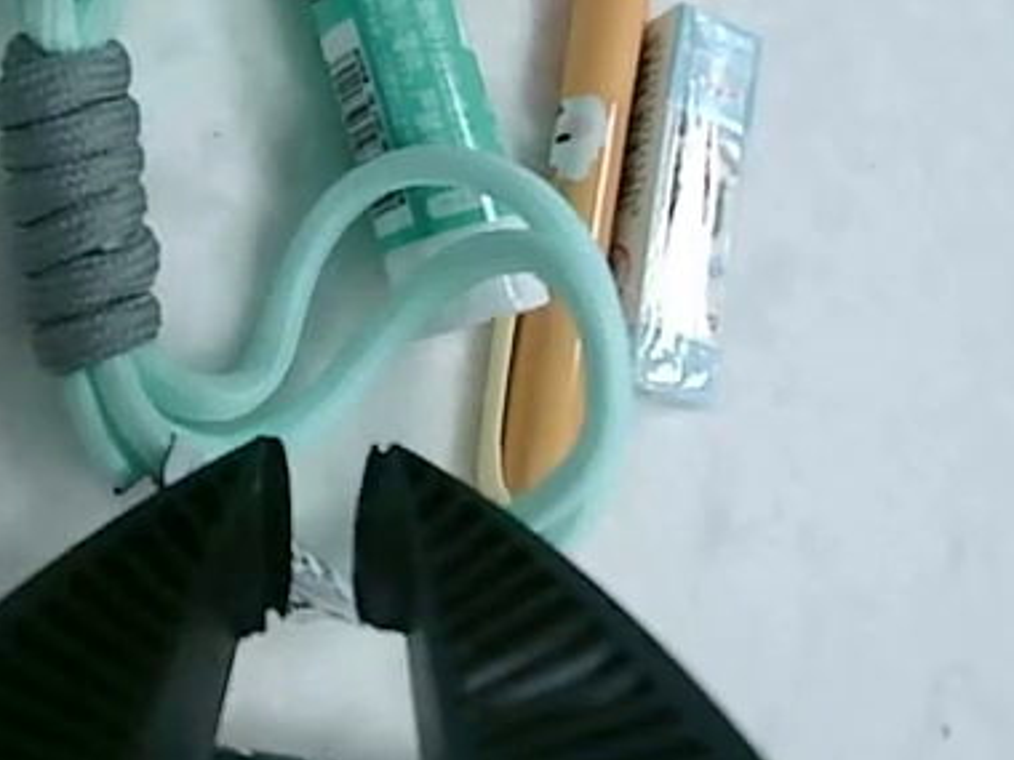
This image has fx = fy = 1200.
Prompt: I'm trying to figure out if the grey wrap or the orange pencil is closer to the camera. Which?
Response: The grey wrap.

Prompt: I'm trying to figure out if the small eraser or the mint tube is closer to the camera. Which?
Response: The mint tube.

Prompt: I'm curious how wide the small eraser is.
Response: 1.6 centimeters.

